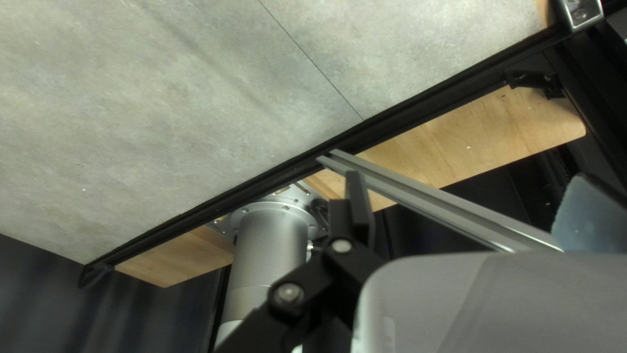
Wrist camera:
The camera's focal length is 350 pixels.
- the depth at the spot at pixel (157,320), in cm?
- About 72 centimeters.
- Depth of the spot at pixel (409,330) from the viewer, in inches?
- About 3 inches.
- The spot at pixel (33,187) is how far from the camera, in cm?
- About 47 centimeters.
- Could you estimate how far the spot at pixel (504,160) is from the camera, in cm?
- About 39 centimeters.
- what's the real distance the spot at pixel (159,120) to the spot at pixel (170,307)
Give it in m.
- About 0.54 meters.
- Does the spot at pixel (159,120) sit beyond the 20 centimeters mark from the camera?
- Yes.
